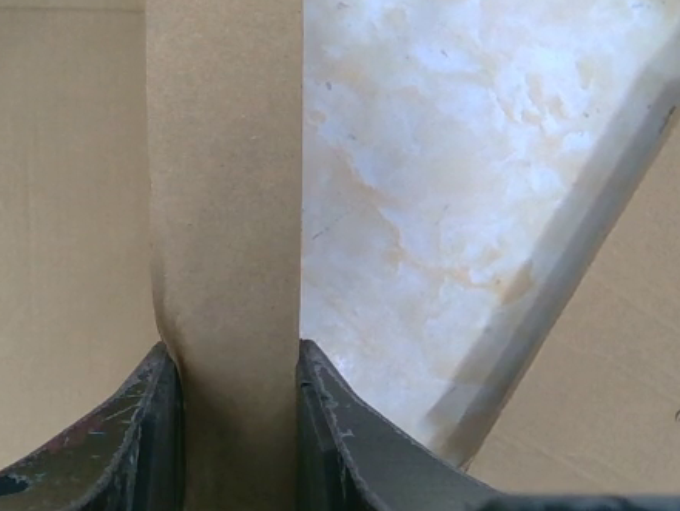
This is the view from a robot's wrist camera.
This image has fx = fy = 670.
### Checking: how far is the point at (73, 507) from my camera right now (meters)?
0.058m

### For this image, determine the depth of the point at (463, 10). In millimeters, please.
278mm

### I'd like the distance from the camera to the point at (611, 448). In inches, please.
10.4in

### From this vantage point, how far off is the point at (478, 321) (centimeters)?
28.8cm

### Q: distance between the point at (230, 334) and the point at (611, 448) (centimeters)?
19.5cm

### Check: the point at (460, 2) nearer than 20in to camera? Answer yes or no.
yes

